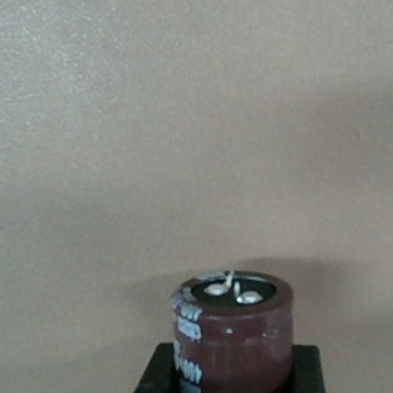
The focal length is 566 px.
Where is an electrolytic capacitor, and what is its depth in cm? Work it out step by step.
Pixel: (232, 371)
Opposite edges: (178, 379), (288, 379)
Size in the image = 288 - 178 = 110 px
Actual size ≈ 2.7 cm
Distance = focal length * actual size / size in the image = 566 * 2.7 / 110 = 13.9 cm
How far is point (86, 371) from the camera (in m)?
0.179
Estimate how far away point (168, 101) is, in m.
0.162
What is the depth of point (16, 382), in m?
0.180
